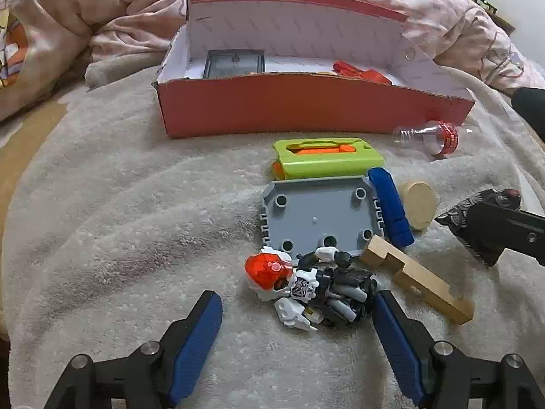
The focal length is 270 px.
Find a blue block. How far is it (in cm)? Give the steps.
Position in the image: (390, 207)
Endpoints: (376, 167), (403, 248)
Apparent size = √((403 − 376)² + (248 − 167)²) = 85 px
Real size ≈ 4.9 cm
Distance = focal length × real size ÷ apparent size = 270 × 4.9 ÷ 85 = 15.6 cm
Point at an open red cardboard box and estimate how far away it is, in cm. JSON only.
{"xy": [316, 107], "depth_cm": 18.0}
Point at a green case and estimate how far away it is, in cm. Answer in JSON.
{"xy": [327, 157], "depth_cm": 15.8}
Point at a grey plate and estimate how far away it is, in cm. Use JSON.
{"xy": [318, 215], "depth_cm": 14.4}
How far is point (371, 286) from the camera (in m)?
0.113
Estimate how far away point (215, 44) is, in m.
0.251
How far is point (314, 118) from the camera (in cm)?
18.9
